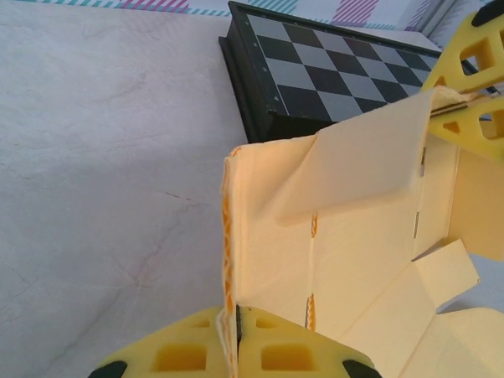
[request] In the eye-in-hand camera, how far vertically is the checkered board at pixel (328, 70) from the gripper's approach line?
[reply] That's 47 mm up, gripper frame.
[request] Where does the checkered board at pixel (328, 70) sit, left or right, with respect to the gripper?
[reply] Right, no doubt.
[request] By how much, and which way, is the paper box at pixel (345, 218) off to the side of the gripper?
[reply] Estimate: 51 mm to the right.
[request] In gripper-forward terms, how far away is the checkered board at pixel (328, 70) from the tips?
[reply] Something like 276 mm.
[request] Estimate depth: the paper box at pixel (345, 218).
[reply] 148 mm.
